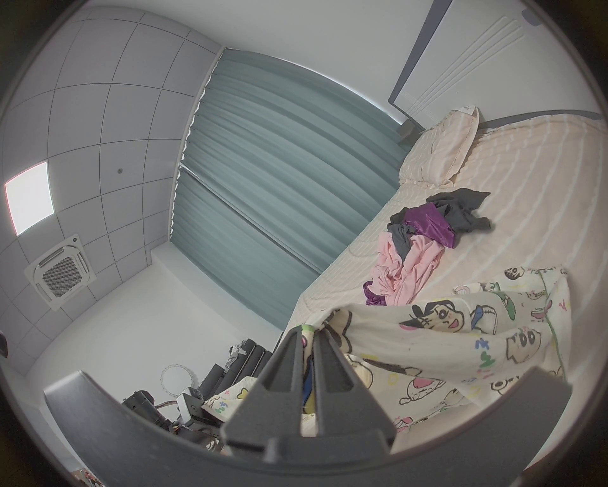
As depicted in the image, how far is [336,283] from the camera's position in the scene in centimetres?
109.4

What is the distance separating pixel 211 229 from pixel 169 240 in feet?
4.664

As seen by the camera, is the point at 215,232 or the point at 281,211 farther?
the point at 215,232

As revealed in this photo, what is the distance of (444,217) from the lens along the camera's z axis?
0.352 m

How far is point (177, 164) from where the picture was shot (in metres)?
1.913

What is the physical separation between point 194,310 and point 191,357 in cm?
83.2

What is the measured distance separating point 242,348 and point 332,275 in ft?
6.647

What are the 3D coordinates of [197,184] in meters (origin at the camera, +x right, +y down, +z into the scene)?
(-1.500, -0.837, 2.000)

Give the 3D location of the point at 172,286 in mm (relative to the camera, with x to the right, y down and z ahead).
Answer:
(-2480, 809, 2525)

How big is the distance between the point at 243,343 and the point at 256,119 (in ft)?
10.376

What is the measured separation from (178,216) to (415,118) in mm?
3373

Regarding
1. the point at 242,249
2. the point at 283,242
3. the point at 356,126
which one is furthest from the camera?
the point at 242,249

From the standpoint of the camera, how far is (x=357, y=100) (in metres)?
1.173

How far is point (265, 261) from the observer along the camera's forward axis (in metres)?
2.196

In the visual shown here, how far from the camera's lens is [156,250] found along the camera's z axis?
2.456 metres

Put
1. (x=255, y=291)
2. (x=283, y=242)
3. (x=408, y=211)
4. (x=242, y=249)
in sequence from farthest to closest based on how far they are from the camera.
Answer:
1. (x=255, y=291)
2. (x=242, y=249)
3. (x=283, y=242)
4. (x=408, y=211)

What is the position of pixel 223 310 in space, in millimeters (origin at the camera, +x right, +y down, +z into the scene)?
(-1349, 1126, 2490)

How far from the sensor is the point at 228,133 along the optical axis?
5.226ft

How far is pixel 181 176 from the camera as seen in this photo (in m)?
2.035

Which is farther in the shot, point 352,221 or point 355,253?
point 352,221

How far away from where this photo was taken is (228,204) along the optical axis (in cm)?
197.6

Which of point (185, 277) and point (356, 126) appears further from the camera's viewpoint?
point (185, 277)

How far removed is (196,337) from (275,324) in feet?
4.568
